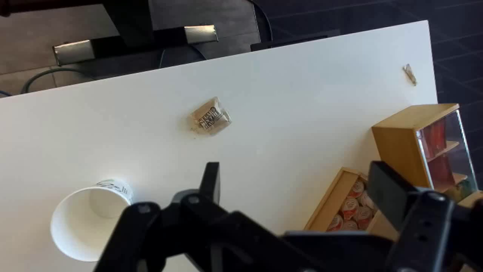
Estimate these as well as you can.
Width of the brown pack at <210, 118> please. Roughly is fine. Use a full sentence. A grasp on the brown pack at <210, 118> requires a jaw opening of about 6 centimeters.
What distance separates the white counter at <302, 94> from the brown pack at <210, 118>? Roughly is fine. Use a full sentence. Measured point to point, the white counter at <302, 94> and the brown pack at <210, 118> are 17 centimeters apart.
How far away does the brown pack at <210, 118> sit from the point where this was shot? Roughly is fine. Use a full sentence. The scene depth at the brown pack at <210, 118> is 45 centimeters.
